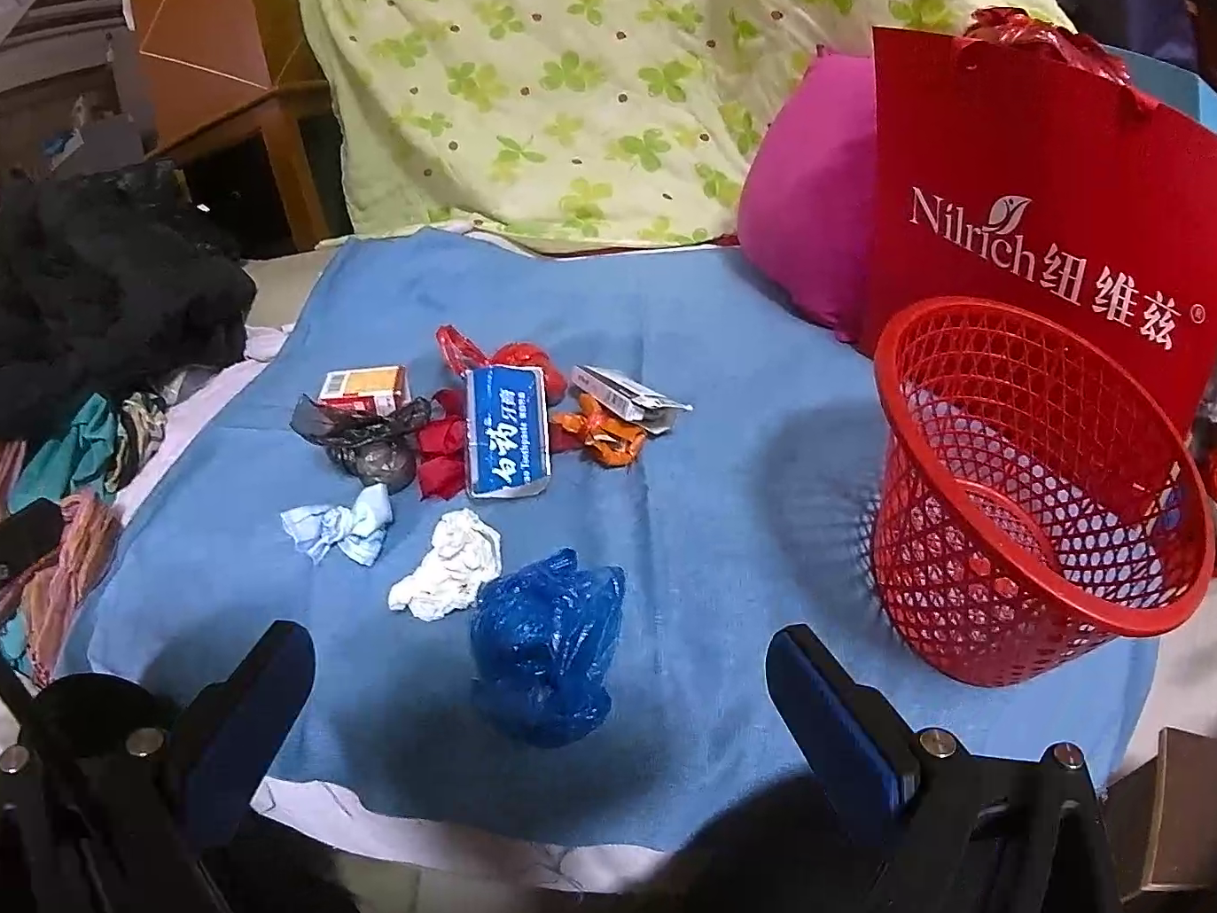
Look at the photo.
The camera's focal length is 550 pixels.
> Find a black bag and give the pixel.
366,443
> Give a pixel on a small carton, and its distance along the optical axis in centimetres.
366,386, 49.3 centimetres
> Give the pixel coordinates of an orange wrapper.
604,439
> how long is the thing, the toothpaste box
Probably 9.2 centimetres.
